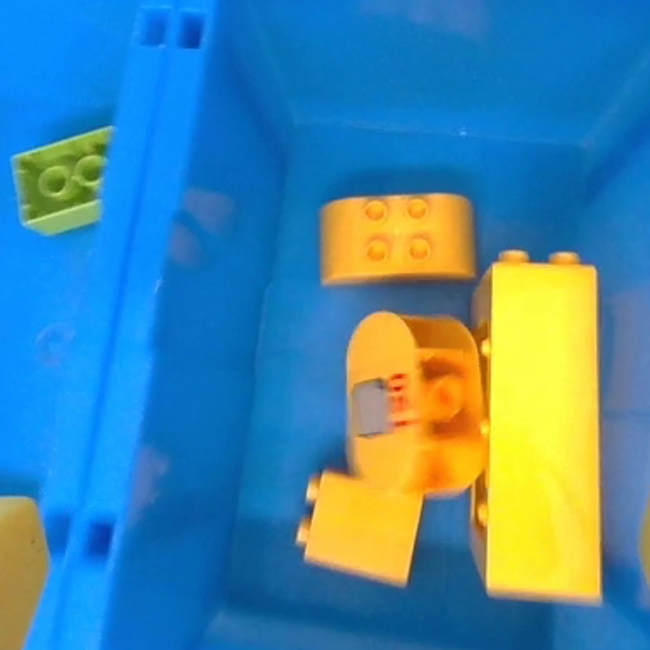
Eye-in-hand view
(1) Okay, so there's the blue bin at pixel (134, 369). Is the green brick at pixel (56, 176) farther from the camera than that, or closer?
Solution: farther
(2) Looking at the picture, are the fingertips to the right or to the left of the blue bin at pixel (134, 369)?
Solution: right
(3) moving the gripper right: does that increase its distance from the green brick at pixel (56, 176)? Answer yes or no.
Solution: yes
